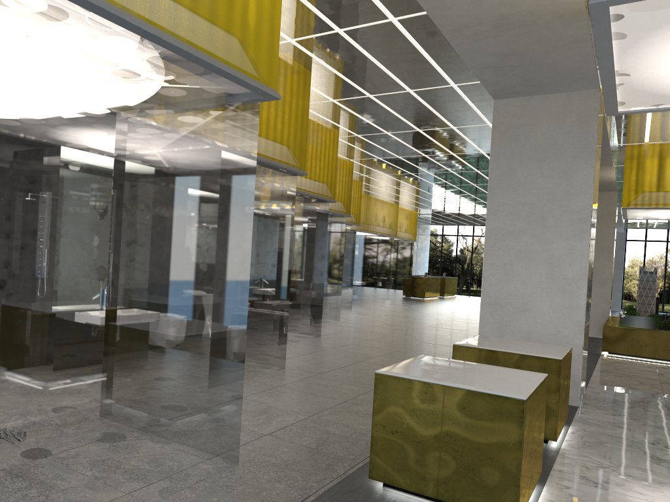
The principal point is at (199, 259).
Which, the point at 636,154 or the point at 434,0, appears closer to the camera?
the point at 434,0

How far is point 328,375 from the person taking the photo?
10.7 metres

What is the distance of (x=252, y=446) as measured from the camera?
253 inches

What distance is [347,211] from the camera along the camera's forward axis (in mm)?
20395

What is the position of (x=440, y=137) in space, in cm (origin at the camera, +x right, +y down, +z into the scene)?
(686, -347, 1588)

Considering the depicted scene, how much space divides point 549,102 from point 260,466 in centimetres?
839

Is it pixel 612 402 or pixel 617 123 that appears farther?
pixel 617 123

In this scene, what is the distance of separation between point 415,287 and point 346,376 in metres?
30.5

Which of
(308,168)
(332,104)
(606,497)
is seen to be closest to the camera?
(606,497)

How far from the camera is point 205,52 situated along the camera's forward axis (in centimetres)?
488

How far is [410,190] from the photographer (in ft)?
89.9

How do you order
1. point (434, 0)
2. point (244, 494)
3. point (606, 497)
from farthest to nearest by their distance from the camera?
point (434, 0) → point (606, 497) → point (244, 494)

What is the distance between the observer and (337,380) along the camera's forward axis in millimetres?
10339

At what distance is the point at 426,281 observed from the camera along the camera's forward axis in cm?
3834

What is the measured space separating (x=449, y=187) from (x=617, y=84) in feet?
69.5

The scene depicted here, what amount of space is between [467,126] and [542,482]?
10.9 m

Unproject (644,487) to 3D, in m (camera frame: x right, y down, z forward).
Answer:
(4.71, 2.42, 5.91)

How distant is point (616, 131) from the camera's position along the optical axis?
46.2 ft

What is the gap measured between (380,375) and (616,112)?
435cm

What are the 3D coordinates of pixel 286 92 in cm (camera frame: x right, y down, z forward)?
(163, -308, 1029)

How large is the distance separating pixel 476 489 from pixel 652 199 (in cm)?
1459

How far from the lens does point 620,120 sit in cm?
1306
